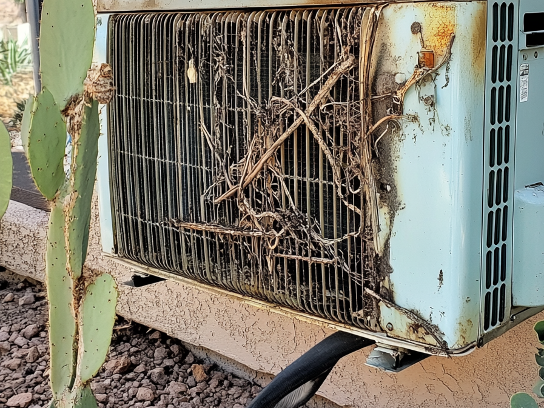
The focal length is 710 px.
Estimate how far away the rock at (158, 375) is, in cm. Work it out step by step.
Opposite edges: (148, 376), (167, 376)
Actual size ≈ 7.3 cm
Size in the image = 167 - 148 = 19 px
Depth = focal length · actual size / size in the image = 710 · 7.3 / 19 = 272.8 cm
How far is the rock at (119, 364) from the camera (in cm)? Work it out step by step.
Opposite edges: (104, 364), (131, 364)
Actual size ≈ 10.2 cm
Size in the image = 131 - 104 = 27 px
Depth = focal length · actual size / size in the image = 710 · 10.2 / 27 = 268.2 cm
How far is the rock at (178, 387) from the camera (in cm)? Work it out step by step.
Opposite edges: (167, 388), (187, 388)
Actual size ≈ 7.4 cm
Size in the image = 187 - 167 = 20 px
Depth = focal length · actual size / size in the image = 710 · 7.4 / 20 = 262.7 cm
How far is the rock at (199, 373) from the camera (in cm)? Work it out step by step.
Opposite edges: (194, 364), (202, 381)
Actual size ≈ 7.5 cm
Size in the image = √((202 - 194)² + (381 - 364)²) = 19 px
Depth = focal length · actual size / size in the image = 710 · 7.5 / 19 = 280.3 cm
